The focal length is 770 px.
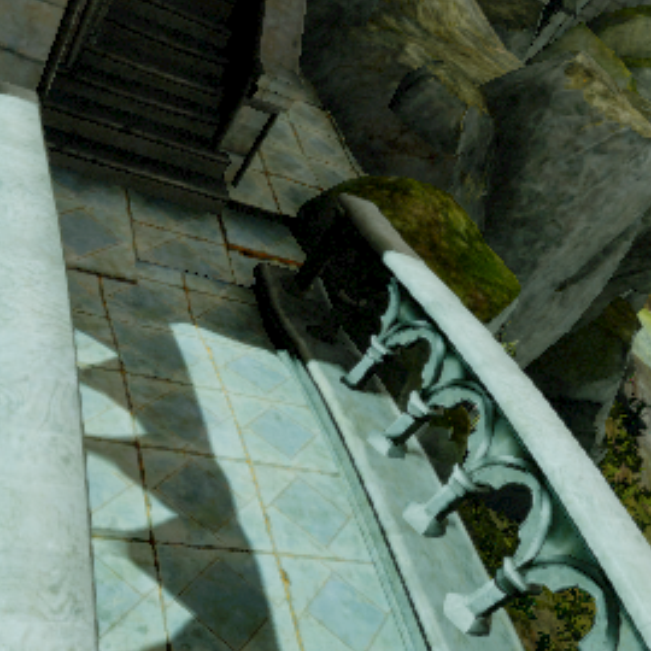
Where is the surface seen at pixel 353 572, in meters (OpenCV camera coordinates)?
(0.14, 1.61, 5.20)

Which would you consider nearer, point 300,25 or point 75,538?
point 75,538

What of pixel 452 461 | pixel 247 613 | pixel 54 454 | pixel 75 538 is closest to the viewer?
pixel 75 538

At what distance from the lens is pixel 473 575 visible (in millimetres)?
5350

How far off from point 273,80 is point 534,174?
501cm

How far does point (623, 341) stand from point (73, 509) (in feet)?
46.7

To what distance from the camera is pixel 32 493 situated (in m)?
2.49

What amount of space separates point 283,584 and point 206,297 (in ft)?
10.1

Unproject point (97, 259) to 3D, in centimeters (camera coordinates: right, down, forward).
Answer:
(-204, -59, 659)

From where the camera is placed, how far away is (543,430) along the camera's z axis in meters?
4.74

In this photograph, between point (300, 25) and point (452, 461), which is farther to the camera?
point (452, 461)

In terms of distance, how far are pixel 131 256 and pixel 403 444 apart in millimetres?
2931

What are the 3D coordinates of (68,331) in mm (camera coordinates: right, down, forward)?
(-1113, 25, 3179)

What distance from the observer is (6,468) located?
250 cm

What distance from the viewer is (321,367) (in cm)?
643

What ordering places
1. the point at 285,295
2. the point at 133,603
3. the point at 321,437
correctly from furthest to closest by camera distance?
the point at 285,295 > the point at 321,437 > the point at 133,603

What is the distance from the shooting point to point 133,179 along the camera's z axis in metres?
7.64

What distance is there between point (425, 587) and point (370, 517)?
598 millimetres

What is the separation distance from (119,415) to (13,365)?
2302 millimetres

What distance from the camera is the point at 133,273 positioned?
6724 millimetres

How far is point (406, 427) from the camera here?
5.76 metres

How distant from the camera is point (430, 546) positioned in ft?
17.5

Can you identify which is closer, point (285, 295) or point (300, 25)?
point (285, 295)
